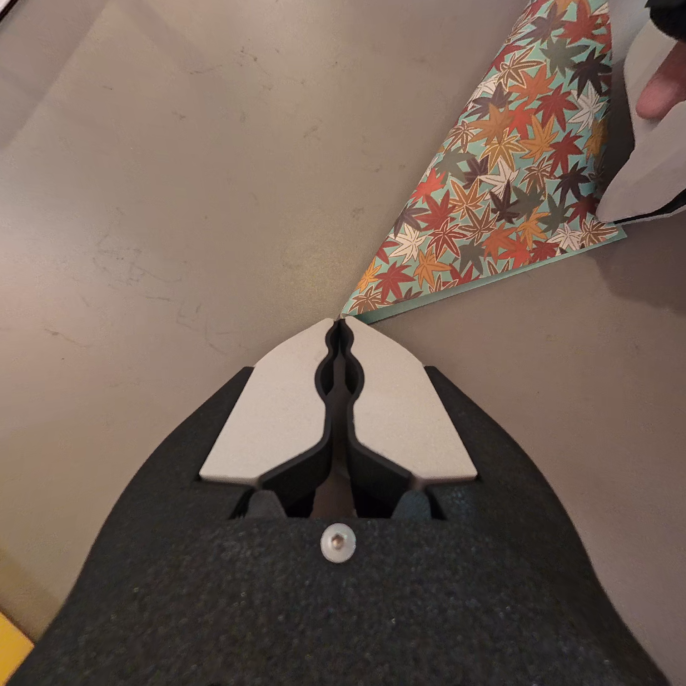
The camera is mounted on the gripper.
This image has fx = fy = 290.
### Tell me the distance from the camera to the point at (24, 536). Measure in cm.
14 centimetres

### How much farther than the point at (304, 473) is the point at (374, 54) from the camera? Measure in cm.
10 centimetres

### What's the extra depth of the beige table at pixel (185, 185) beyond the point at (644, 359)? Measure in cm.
3 centimetres

